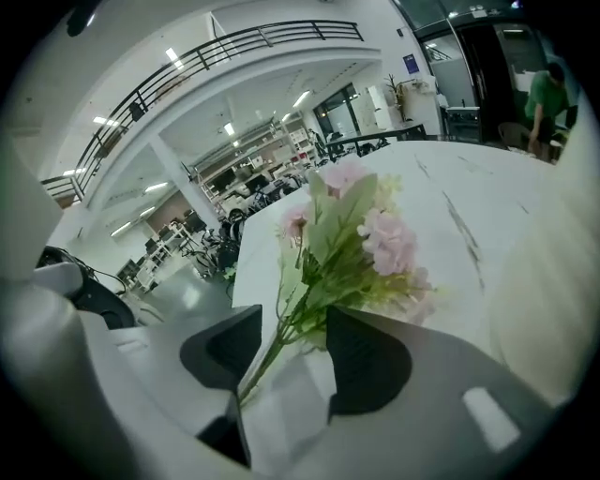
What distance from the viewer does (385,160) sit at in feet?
1.177

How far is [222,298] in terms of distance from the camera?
1323 millimetres

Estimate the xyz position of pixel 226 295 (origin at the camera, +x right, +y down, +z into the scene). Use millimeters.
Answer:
(-743, 618, 1330)

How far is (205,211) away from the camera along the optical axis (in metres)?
2.210

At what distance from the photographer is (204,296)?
4.920 feet

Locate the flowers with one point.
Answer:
[375, 238]

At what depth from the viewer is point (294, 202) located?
39.1 cm

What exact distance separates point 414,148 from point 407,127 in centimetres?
78.2

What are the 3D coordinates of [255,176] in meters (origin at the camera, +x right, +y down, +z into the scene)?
(-0.756, -1.089, 2.387)

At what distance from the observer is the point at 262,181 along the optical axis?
9.989 ft

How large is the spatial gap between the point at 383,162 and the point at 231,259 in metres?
1.358

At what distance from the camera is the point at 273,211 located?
41.1 centimetres

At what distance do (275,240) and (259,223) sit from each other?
0.127m

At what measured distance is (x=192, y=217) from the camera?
13.828ft
